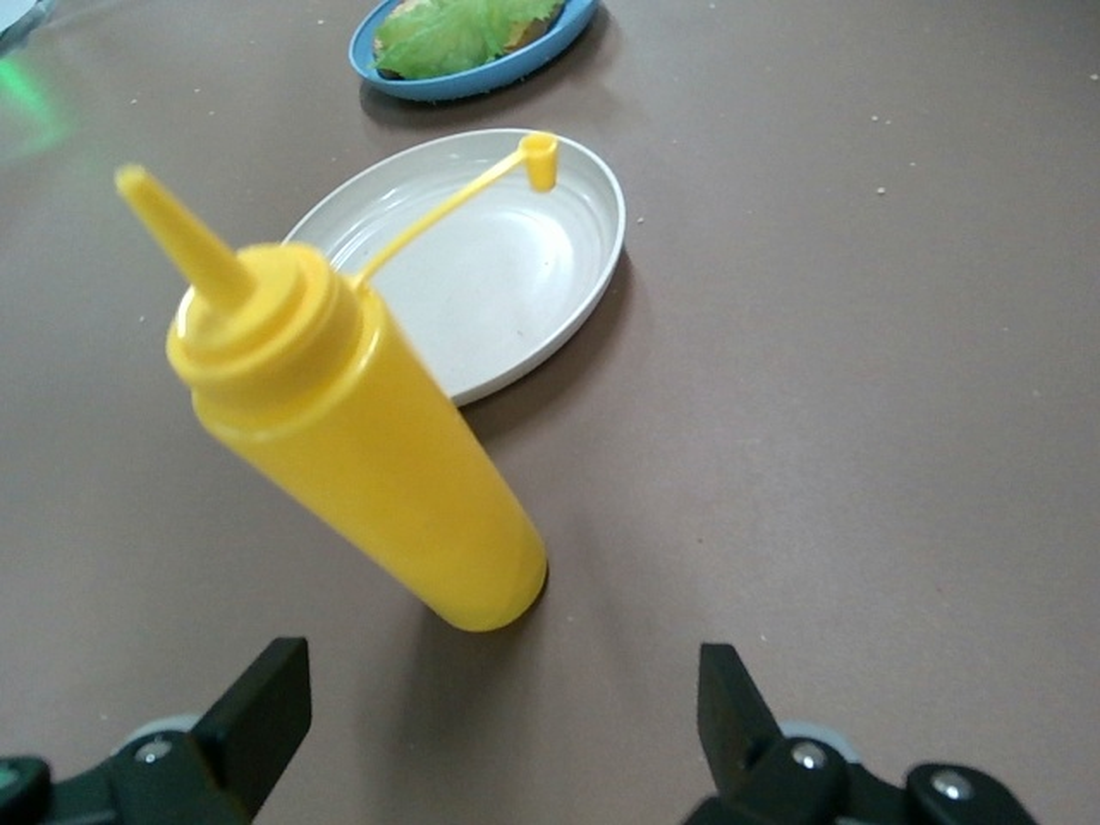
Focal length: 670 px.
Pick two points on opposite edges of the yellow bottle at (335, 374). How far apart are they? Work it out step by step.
Physical size ~ 4.5 cm
Edge pixels: (260, 470), (387, 310)
Size in the image = sqrt((387 - 260)**2 + (470 - 310)**2) = 204 px
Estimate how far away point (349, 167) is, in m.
0.449
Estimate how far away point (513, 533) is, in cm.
21.1
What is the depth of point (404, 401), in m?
0.148
